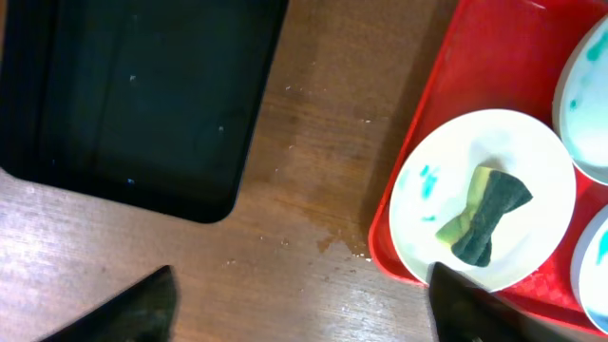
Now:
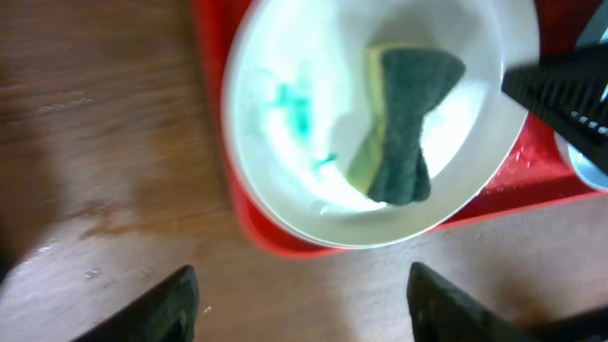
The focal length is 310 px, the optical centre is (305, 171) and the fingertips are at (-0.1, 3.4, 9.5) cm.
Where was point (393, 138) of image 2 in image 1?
[480, 219]
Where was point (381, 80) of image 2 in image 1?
[486, 184]
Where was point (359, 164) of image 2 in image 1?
[449, 229]
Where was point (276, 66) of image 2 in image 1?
[430, 154]
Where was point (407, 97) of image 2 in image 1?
[498, 198]
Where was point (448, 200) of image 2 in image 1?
[500, 278]
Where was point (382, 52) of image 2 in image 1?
[492, 170]
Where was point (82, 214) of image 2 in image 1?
[281, 185]
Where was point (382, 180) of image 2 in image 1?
[465, 241]
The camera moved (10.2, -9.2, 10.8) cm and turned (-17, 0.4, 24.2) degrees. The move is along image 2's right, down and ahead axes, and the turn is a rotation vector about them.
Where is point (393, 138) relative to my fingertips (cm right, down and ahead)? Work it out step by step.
In image 1: (480, 219)
Lens distortion: small
With the camera's turn undone = (480, 219) rotated by (17, -0.4, -24.2) degrees = (468, 51)
Shift in y = 51 − 138 = -87 px
Pixels from centre = 51 − 171 = -120 px
Depth = (focal length × move down − pixels from centre × move ahead) ÷ shift = (310 × (-9.2) − (-120) × 10.8) ÷ (-87) = (-2852 − (-1296)) ÷ (-87) = -1556 ÷ (-87) = 17.9 cm
Right of the camera = (x − centre x) × depth ÷ focal length = (393 − 305) × 17.9 ÷ 310 = 5.1 cm
Down from the camera = (y − centre y) × depth ÷ focal length = (138 − 171) × 17.9 ÷ 310 = -1.9 cm
From the fingertips = (right, down, depth) − fingertips = (5.1, -1.9, 17.9) − (-0.1, 3.4, 9.5) = (5.2, -5.3, 8.4) cm
Between the fingers? no
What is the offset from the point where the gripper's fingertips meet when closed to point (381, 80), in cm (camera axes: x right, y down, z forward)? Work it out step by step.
In image 1: (486, 184)
Lens distortion: small
With the camera's turn undone = (486, 184) rotated by (17, -0.4, -24.2) degrees = (464, 11)
Shift in x = 464 − 381 = 83 px
Pixels from centre = 464 − 305 = 159 px
Depth = (focal length × move right − pixels from centre × move ahead) ÷ shift = (310 × 10.2 − 159 × 10.8) ÷ 83 = (3162 − 1717.2) ÷ 83 = 1444.8 ÷ 83 = 17.4 cm
Right of the camera = (x − centre x) × depth ÷ focal length = (381 − 305) × 17.4 ÷ 310 = 4.3 cm
Down from the camera = (y − centre y) × depth ÷ focal length = (80 − 171) × 17.4 ÷ 310 = -5.1 cm
From the fingertips = (right, down, depth) − fingertips = (4.3, -5.1, 17.4) − (-0.1, 3.4, 9.5) = (4.4, -8.5, 7.9) cm
Between the fingers? no
